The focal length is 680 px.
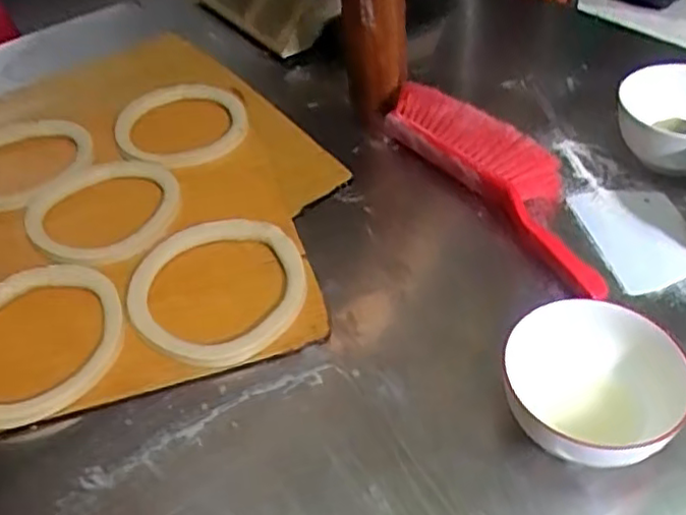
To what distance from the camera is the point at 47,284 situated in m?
0.72

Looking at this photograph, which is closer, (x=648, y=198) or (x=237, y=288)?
(x=237, y=288)

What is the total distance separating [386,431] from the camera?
59.3cm

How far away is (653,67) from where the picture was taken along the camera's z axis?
824mm

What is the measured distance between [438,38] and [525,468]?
1.00 metres

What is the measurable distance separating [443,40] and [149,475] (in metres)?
1.06

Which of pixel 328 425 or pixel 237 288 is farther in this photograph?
pixel 237 288

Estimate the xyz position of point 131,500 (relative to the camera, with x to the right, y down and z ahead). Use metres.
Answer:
(-0.168, 0.194, 0.542)

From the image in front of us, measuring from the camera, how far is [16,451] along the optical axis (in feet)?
1.93

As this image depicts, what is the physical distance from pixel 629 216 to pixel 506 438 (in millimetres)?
334

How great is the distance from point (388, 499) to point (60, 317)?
0.39 m

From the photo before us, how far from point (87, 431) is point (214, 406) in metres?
0.11

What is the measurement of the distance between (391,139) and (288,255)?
25.0 centimetres

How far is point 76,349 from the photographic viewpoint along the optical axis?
0.69 meters

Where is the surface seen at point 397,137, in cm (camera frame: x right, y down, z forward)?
(7.2, -15.8, 90.0)

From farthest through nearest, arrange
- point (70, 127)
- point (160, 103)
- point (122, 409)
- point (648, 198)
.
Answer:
point (160, 103) > point (70, 127) > point (648, 198) > point (122, 409)

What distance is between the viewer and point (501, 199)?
0.81 meters

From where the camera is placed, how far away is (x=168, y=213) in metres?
0.83

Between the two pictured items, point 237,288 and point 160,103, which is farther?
point 160,103

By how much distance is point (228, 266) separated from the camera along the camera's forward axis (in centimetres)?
72.7

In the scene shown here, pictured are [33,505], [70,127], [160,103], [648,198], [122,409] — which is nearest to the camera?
[33,505]

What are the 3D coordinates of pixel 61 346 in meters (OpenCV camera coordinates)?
(-0.284, 0.090, 0.685)

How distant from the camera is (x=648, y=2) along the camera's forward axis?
69.07 inches
